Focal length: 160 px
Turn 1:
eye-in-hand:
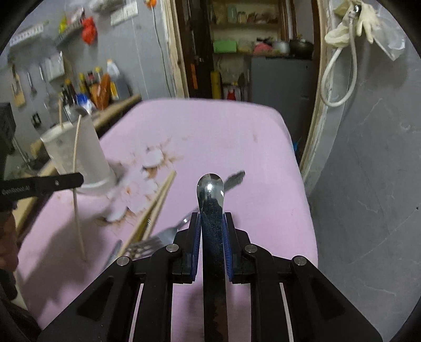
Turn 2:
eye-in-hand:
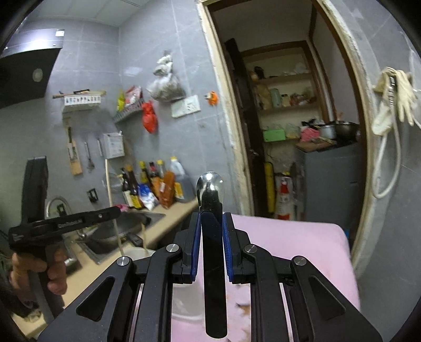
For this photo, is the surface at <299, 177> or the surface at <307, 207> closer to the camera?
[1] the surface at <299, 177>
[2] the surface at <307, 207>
2
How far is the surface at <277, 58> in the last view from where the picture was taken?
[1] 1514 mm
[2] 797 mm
1
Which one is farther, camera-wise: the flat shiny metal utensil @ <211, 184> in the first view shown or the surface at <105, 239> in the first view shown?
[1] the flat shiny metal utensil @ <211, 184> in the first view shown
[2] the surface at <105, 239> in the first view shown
2
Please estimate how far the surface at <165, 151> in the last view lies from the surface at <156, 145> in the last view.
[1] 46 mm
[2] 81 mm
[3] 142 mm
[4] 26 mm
2
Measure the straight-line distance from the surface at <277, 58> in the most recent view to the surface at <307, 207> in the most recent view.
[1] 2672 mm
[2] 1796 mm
2
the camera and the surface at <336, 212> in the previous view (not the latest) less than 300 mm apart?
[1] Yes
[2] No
2
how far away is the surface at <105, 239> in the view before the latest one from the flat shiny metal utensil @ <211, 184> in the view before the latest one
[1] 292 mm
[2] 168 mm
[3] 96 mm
2
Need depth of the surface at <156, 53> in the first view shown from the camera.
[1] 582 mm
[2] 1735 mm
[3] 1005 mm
1
